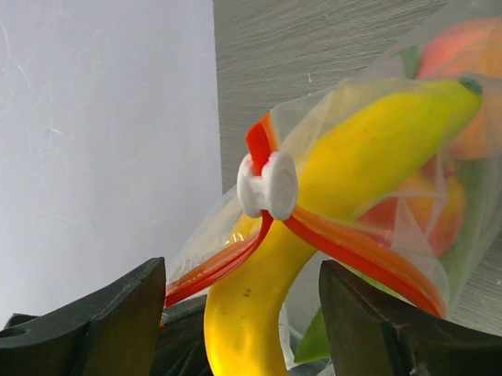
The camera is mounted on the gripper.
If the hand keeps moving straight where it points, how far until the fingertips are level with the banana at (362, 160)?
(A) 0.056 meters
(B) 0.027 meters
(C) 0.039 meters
(B)
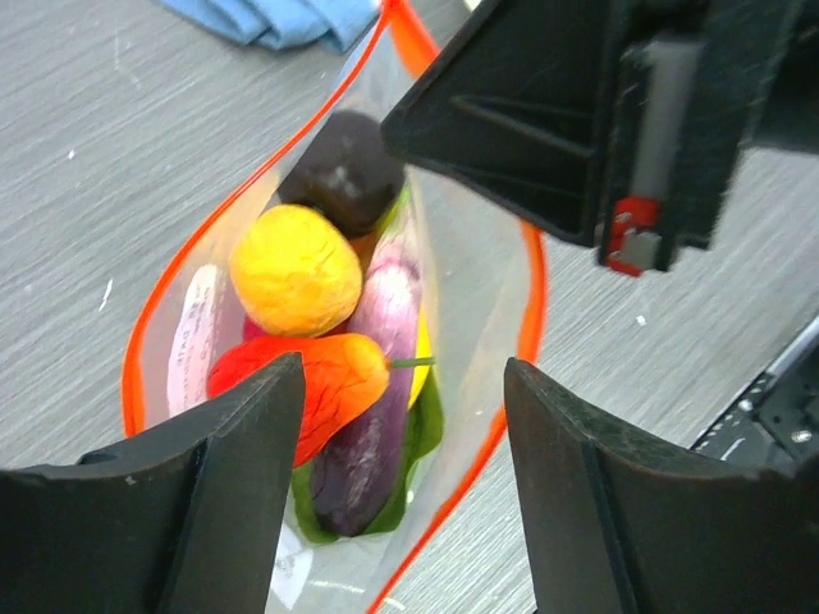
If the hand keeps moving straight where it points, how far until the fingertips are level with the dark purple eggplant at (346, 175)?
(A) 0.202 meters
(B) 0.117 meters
(B)
